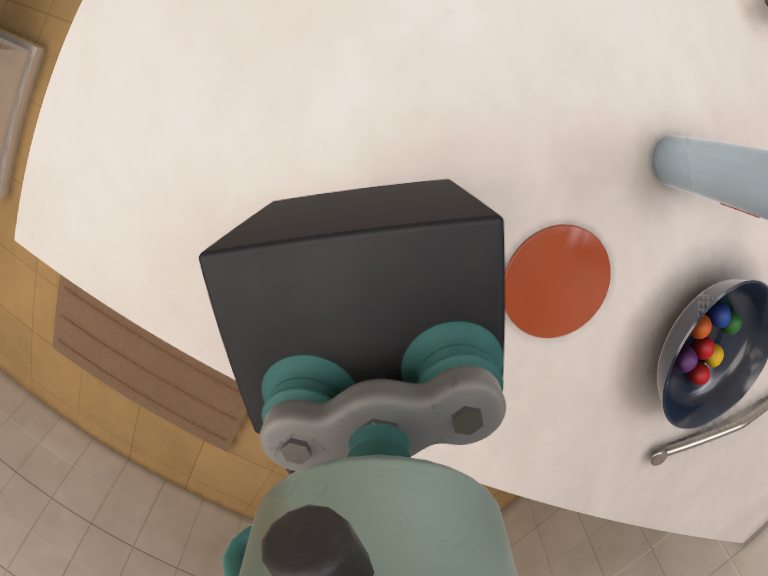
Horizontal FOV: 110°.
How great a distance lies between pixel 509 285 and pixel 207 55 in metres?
0.288

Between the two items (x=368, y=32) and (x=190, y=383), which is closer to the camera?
(x=368, y=32)

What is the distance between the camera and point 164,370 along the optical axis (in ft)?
4.085

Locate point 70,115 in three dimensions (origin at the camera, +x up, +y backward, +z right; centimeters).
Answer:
(14.6, -24.3, -26.5)

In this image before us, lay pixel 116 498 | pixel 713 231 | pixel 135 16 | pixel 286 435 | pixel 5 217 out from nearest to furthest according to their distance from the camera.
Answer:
pixel 286 435, pixel 135 16, pixel 713 231, pixel 5 217, pixel 116 498

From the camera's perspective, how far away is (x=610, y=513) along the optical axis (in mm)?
444

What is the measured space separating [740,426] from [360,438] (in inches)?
22.32

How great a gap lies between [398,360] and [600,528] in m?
1.483

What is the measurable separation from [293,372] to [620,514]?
58.3 centimetres

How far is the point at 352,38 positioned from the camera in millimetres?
236

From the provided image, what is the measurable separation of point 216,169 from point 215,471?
1.602 meters

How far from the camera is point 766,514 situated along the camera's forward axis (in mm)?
554

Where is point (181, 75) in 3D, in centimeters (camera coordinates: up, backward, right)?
(15.7, -24.0, -14.9)

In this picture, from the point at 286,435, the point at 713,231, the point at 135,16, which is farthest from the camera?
the point at 713,231

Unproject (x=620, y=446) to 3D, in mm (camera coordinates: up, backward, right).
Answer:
(-186, -387, 277)

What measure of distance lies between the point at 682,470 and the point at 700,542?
29.31 inches

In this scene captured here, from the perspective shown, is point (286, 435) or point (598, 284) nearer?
point (286, 435)

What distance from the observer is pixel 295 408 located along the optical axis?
0.344ft

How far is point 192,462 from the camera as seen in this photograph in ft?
4.792

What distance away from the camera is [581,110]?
25.3cm

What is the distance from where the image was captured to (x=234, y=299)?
11.4 cm

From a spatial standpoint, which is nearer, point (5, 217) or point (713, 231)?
point (713, 231)

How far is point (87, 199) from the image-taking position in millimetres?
272
